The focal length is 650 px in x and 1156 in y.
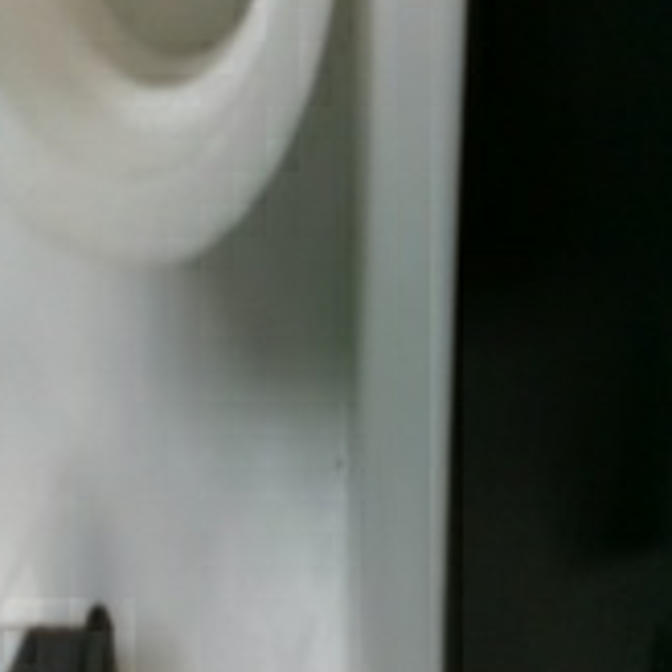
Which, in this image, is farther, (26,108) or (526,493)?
(526,493)

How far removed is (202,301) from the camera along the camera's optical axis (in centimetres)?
8.6

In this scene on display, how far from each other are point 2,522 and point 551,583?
0.081 m

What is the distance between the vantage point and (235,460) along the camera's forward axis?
92 mm

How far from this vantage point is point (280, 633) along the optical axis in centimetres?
9.8

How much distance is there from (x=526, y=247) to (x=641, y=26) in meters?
0.021

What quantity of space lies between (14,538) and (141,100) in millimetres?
42

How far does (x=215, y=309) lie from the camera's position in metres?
0.087

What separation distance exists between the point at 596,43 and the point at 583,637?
5.1 centimetres

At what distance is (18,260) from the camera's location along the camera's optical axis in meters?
0.084

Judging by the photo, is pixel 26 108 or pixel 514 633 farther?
pixel 514 633

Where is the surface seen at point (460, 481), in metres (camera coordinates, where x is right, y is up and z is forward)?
(0.019, -0.012, 0.096)

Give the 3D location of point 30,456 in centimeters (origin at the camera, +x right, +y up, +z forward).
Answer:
(-4.2, -0.9, 9.0)

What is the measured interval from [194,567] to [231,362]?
0.019 metres

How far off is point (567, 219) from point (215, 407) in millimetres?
50

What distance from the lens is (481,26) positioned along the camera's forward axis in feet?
0.269

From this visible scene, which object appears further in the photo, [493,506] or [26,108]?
[493,506]

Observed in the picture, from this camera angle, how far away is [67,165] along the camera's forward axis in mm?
74

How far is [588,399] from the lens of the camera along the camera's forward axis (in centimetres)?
9.3

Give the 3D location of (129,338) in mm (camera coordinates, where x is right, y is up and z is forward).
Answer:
(-28, 0, 87)

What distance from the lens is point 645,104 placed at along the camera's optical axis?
85mm
